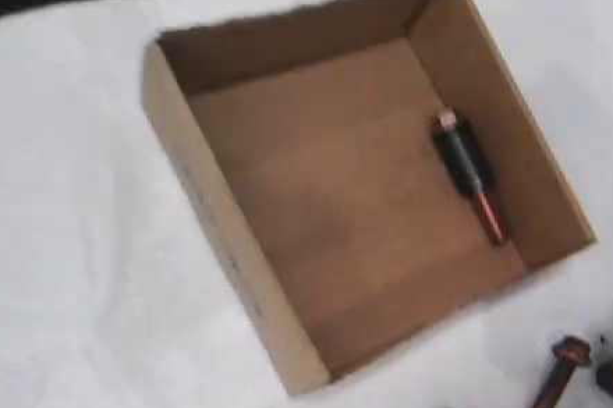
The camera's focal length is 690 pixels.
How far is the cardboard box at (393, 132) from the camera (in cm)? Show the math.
Actual size: about 15.3 cm
Opposite edges: (205, 230), (507, 73)
Apparent size = sqrt((507 - 205)^2 + (230 - 73)^2) = 340 px
Depth = focal length * actual size / apparent size = 690 * 15.3 / 340 = 31.1 cm
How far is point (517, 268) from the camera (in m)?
0.355
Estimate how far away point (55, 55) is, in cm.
30.0
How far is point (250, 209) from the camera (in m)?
0.310
